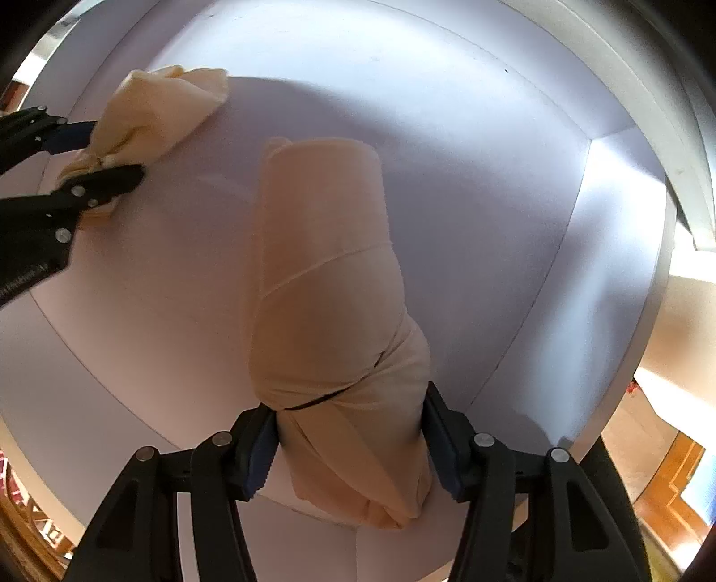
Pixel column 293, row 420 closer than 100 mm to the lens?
Yes.
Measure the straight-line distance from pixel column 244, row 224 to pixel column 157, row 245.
The direct distance between pixel column 244, row 224 and pixel column 157, row 245 works out to 56 mm.
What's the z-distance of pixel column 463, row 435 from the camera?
The z-distance from the camera to pixel column 463, row 435 is 75 mm.
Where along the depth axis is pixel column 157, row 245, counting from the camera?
Along the camera's viewing axis, pixel column 157, row 245 is 120 mm out.
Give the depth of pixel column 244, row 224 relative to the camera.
Pixel column 244, row 224 lies at roughly 119 mm from the camera.
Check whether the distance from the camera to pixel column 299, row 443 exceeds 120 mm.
No.
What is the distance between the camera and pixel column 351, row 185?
The z-distance from the camera to pixel column 351, row 185 is 82 mm.
